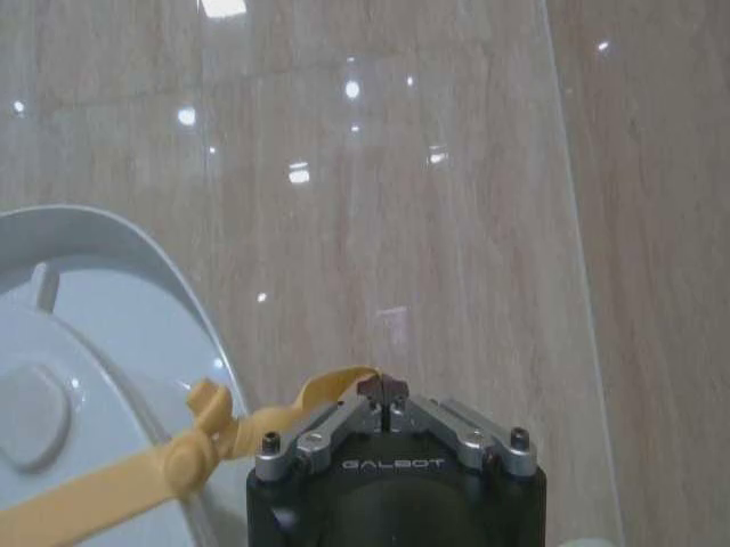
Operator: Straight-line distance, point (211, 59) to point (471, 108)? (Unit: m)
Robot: Roughly 0.369 metres.
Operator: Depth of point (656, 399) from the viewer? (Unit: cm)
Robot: 41.5 centimetres or so.
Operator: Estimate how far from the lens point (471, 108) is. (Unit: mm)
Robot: Roughly 501 millimetres from the viewpoint.
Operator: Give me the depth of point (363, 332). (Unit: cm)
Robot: 46.3 centimetres or so.
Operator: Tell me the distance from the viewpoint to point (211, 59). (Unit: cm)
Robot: 52.2 centimetres from the camera.
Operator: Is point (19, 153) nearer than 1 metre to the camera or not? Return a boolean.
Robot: True
